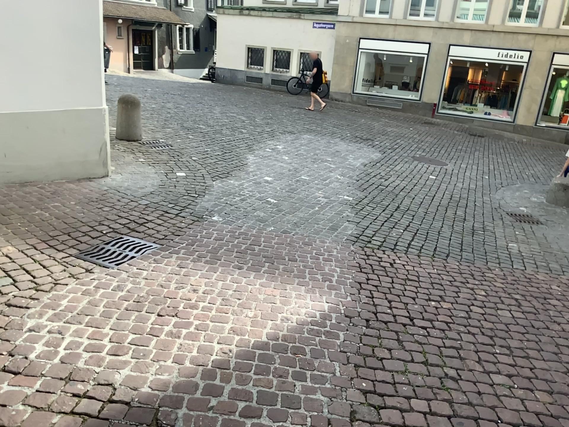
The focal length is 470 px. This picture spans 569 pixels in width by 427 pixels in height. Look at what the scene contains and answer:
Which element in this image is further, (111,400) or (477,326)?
(477,326)

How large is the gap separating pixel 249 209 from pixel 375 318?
214 cm

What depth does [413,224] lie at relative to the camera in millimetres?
4887

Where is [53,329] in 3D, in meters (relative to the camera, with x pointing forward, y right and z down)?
(2.41, -1.16, 0.59)

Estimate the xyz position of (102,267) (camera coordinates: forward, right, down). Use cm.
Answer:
(318, -120, 36)

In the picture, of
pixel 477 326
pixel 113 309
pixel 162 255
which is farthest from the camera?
pixel 162 255

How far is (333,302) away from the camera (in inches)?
122

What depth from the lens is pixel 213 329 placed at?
2.60 meters

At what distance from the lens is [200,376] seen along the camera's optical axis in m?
2.19

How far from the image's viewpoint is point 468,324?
3037 mm

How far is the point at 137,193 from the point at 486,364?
3.50 meters

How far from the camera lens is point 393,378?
2.38 meters

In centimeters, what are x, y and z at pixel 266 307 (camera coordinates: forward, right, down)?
(293, -8, 58)

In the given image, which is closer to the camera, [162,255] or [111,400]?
[111,400]

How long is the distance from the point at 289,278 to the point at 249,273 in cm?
29

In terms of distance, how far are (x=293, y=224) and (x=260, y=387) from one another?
2.45m

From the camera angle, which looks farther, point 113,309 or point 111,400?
point 113,309

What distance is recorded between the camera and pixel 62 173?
4.84 meters

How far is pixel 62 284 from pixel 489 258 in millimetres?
3576

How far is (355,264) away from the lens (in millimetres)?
3770

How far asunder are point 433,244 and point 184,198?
250 centimetres

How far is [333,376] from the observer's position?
234cm

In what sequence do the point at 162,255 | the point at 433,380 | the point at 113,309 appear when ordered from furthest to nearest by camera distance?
the point at 162,255 → the point at 113,309 → the point at 433,380
